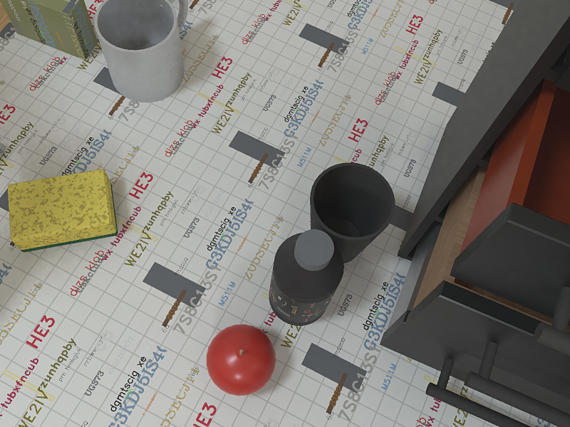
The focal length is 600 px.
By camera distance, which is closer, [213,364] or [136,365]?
[213,364]

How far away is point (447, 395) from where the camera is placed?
0.50m

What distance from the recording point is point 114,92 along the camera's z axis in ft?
2.19

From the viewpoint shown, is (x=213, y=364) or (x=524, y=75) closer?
(x=524, y=75)

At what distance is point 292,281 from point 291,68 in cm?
31.1

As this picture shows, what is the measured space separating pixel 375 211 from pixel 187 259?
0.626 ft

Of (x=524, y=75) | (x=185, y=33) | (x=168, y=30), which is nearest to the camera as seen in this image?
(x=524, y=75)

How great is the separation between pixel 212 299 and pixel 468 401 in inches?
9.81

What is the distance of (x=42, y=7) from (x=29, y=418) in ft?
1.34

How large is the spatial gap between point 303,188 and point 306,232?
0.575 ft

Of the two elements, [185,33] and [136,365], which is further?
[185,33]

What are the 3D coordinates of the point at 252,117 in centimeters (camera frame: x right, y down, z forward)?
(-3.6, -10.7, 66.7)

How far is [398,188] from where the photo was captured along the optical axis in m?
0.64

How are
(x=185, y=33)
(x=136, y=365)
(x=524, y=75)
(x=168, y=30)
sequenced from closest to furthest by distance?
1. (x=524, y=75)
2. (x=136, y=365)
3. (x=168, y=30)
4. (x=185, y=33)

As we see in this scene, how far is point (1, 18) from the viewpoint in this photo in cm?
181.7

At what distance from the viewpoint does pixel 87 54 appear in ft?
2.24

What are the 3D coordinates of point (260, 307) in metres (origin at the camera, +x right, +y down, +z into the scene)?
(-0.024, 0.091, 0.582)

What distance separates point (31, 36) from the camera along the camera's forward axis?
26.88 inches

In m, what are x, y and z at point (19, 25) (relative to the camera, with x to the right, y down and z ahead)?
(-0.299, -0.211, 0.673)

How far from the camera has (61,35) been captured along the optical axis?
2.151 feet

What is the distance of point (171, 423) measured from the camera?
0.53 m

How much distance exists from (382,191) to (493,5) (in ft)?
1.21

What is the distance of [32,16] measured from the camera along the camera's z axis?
645 millimetres
